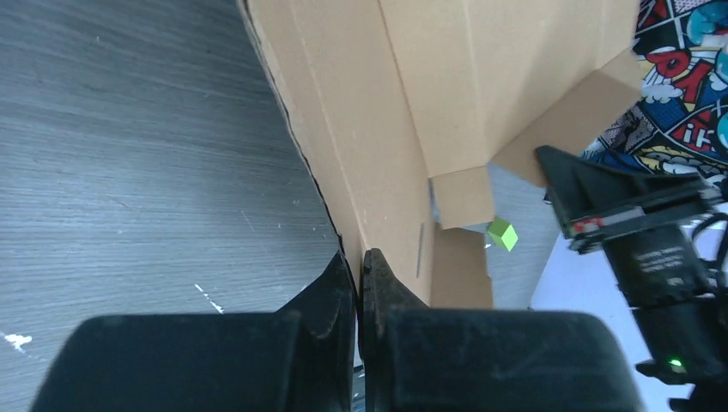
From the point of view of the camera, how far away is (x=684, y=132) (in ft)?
1.595

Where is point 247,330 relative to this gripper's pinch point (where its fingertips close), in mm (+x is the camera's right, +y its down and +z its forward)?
(-8, -7, -116)

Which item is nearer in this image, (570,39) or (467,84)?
(467,84)

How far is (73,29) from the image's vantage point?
176 mm

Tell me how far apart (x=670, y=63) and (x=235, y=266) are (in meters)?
0.597

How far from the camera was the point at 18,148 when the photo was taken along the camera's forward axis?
0.585ft

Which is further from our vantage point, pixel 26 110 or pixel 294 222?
pixel 294 222

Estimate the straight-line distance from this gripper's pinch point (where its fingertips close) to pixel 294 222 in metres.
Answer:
0.161

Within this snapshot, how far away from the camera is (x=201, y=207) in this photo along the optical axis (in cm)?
24.8

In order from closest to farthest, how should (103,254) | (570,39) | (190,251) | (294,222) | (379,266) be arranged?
(379,266)
(103,254)
(190,251)
(294,222)
(570,39)

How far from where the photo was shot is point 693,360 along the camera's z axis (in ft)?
0.846

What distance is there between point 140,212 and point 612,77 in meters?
0.438

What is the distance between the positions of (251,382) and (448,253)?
13.68 inches

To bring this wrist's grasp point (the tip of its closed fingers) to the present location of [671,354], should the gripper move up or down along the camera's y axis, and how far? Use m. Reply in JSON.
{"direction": "down", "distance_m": 0.088}

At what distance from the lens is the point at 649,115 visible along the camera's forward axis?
0.518m

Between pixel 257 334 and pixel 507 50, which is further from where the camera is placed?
pixel 507 50

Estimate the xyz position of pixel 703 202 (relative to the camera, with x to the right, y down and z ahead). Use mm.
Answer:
(249, -5, 268)

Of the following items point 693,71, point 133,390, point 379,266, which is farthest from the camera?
point 693,71

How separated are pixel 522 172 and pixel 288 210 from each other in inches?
8.55

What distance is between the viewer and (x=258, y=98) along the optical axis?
9.69 inches

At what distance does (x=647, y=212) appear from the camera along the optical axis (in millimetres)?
282

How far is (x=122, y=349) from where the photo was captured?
32mm

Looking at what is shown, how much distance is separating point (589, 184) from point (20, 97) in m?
0.384

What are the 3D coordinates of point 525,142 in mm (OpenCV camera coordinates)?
(158, -64, 359)

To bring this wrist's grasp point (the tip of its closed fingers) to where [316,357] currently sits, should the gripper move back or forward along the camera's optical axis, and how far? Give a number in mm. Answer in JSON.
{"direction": "back", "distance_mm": 104}

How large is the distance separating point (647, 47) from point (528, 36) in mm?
323

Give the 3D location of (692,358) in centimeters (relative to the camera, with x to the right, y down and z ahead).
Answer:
(23.1, 10.5, 25.8)
